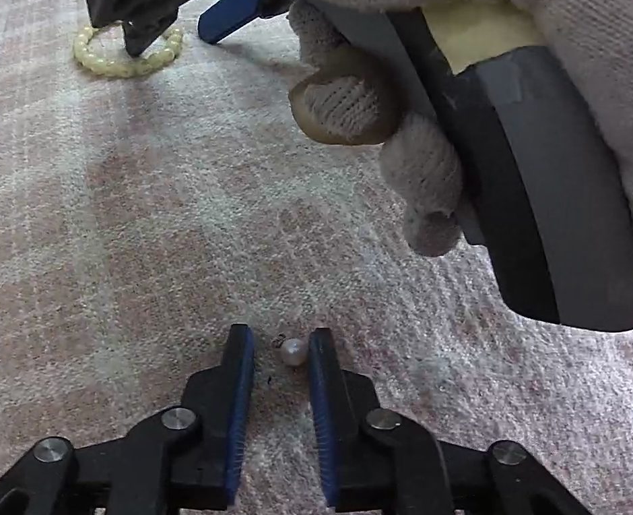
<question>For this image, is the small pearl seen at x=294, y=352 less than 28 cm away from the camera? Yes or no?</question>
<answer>Yes.</answer>
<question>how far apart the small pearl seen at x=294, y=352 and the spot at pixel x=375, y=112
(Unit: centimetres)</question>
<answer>7.1 cm.</answer>
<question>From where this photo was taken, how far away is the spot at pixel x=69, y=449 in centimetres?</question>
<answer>6.1 cm.</answer>
